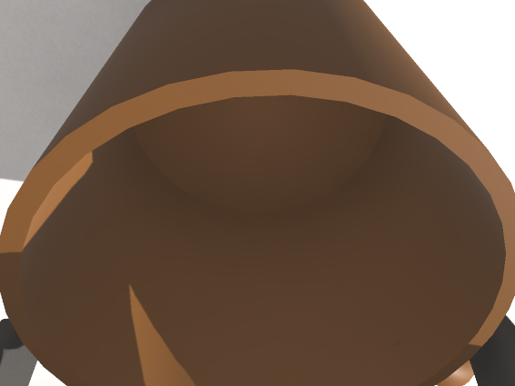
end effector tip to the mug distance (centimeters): 5.3
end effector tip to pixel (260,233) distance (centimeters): 4.2
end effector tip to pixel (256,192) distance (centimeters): 5.2
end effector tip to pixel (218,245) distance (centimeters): 3.5
